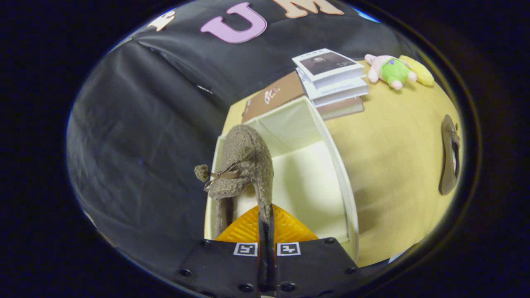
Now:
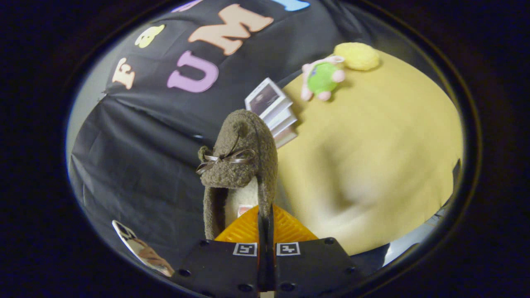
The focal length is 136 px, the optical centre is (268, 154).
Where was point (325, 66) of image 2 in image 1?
[399, 64]
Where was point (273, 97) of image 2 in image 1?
[344, 62]
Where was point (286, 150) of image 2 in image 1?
[349, 121]
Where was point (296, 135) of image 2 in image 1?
[362, 110]
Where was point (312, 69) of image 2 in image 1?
[389, 59]
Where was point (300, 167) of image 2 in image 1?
[367, 147]
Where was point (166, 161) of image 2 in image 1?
[158, 108]
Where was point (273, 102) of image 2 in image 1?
[345, 66]
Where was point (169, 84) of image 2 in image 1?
[203, 28]
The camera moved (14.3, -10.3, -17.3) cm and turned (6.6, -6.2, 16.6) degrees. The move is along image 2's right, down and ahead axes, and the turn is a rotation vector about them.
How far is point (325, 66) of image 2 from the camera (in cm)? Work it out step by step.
Match in image 1: (399, 64)
Lens distortion: too large to triangulate
Depth ≈ 31.4 cm
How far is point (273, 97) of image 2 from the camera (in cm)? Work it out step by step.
Match in image 1: (344, 62)
Lens distortion: too large to triangulate
Depth ≈ 45.1 cm
